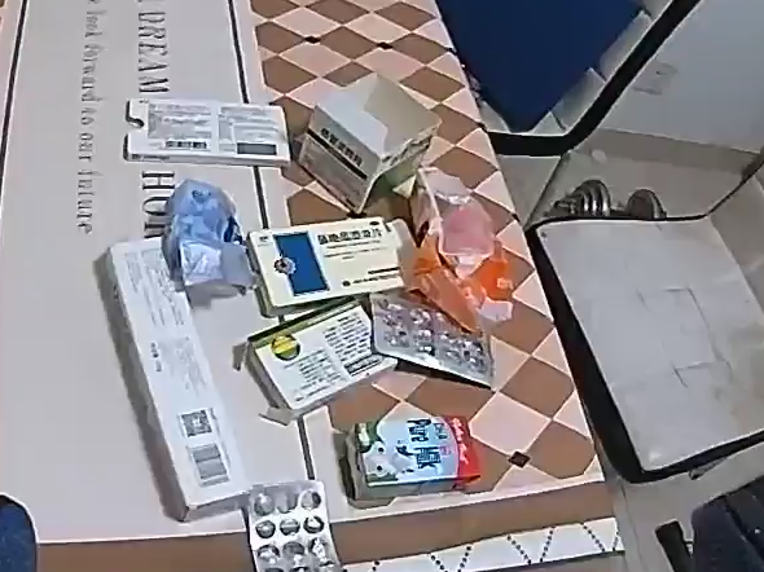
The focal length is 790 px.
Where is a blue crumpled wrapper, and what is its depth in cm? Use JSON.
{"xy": [209, 231], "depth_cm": 61.8}
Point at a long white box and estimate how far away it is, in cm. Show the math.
Position in the image: (170, 379)
Edge pixels: (135, 389), (210, 366)
Apparent size = √((210 − 135)² + (389 − 366)²) = 78 px
Physical size ≈ 5.5 cm
Distance = focal length × physical size ÷ apparent size = 790 × 5.5 ÷ 78 = 55.7 cm
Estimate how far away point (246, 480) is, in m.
0.509
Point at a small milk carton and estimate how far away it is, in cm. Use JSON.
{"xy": [416, 457], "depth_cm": 55.2}
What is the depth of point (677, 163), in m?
2.192
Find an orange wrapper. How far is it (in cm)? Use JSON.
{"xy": [461, 269], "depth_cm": 65.2}
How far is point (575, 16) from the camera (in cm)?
121.7
